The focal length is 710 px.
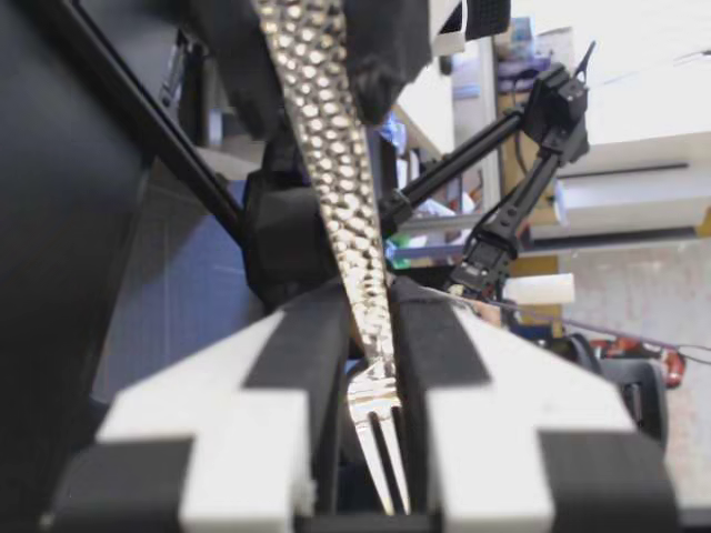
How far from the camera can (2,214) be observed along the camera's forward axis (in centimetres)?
35.0
